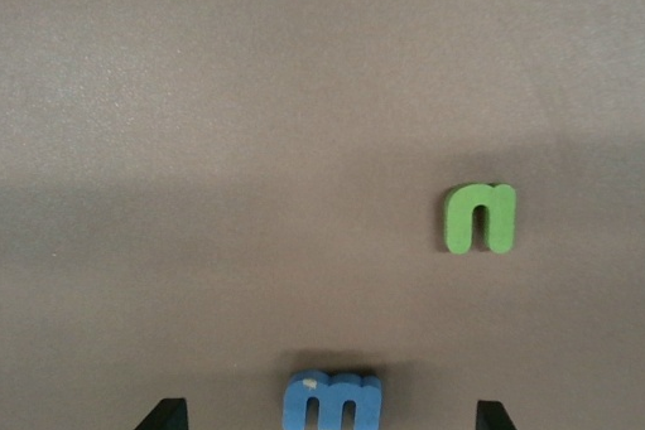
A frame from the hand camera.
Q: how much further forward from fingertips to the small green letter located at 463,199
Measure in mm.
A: 8
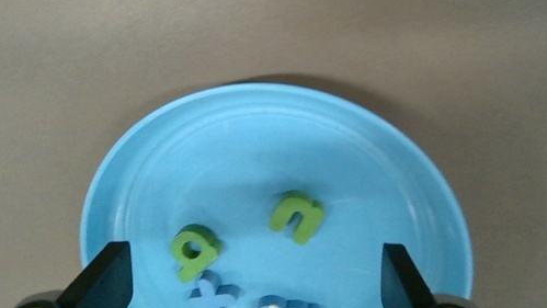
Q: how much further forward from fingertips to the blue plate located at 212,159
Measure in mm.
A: 65
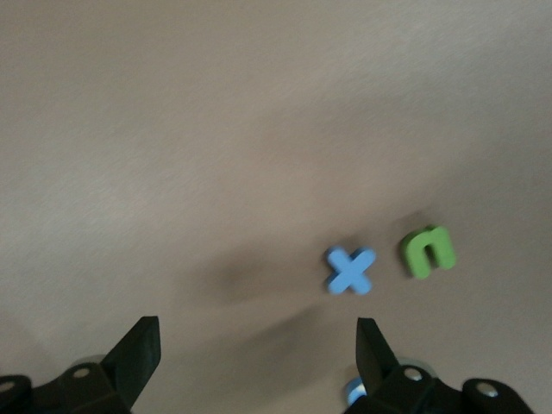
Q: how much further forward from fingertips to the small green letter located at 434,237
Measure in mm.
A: 15
